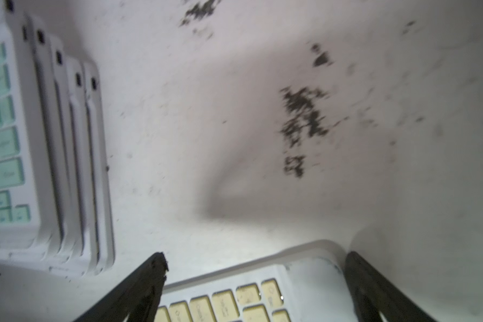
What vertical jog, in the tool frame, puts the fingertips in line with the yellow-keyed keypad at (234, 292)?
3.2 centimetres down

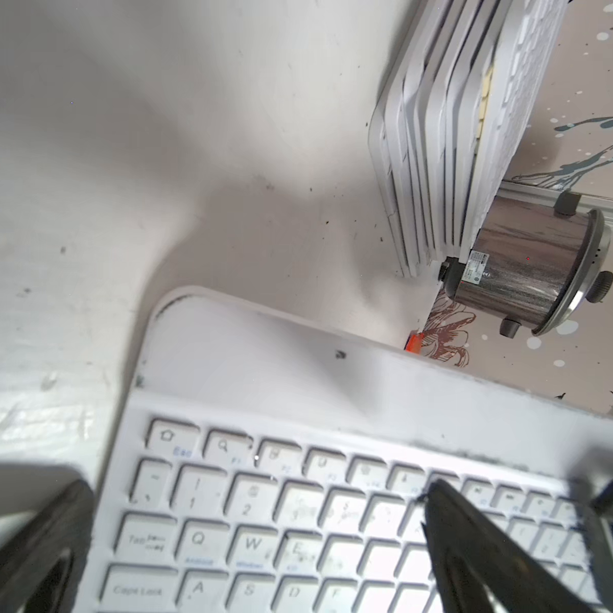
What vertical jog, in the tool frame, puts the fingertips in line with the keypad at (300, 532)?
2.4 centimetres down

